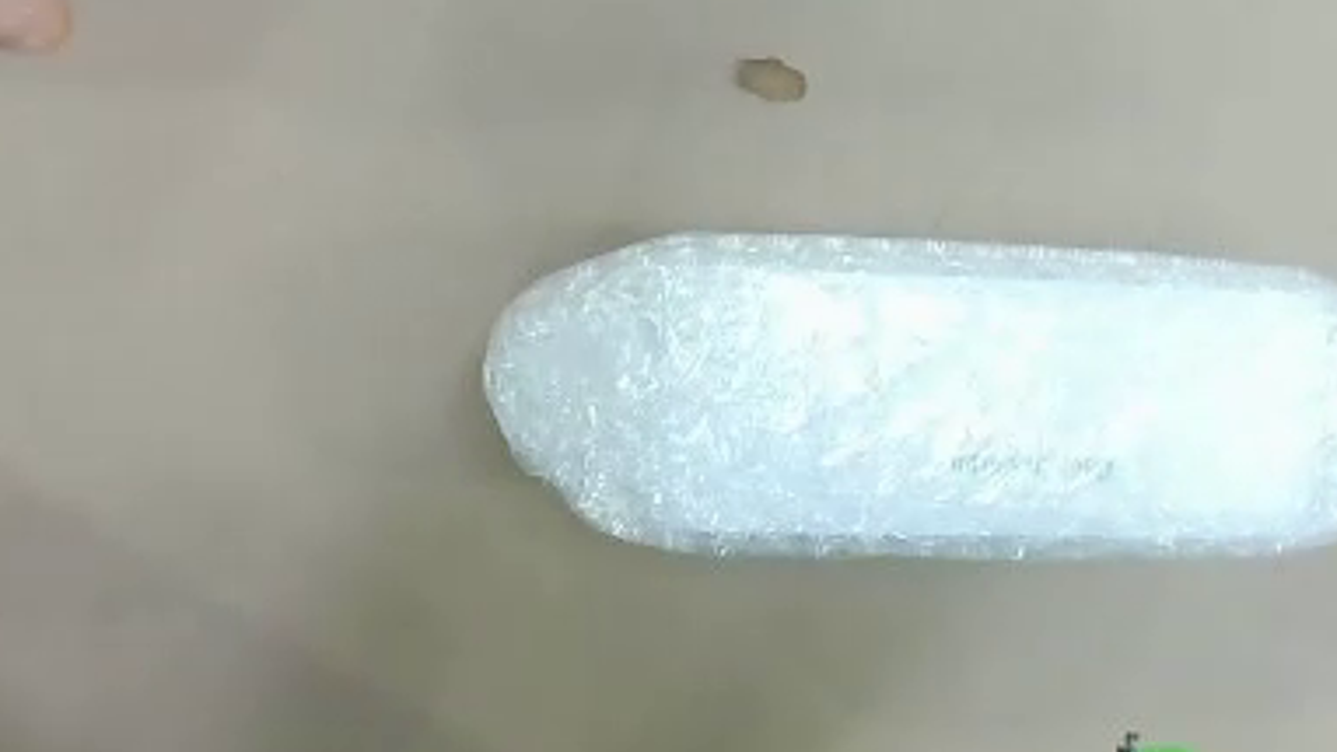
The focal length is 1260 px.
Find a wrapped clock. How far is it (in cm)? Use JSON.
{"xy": [950, 400], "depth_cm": 21.4}
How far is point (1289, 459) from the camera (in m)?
0.219
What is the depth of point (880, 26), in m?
0.278
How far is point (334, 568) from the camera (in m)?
0.293
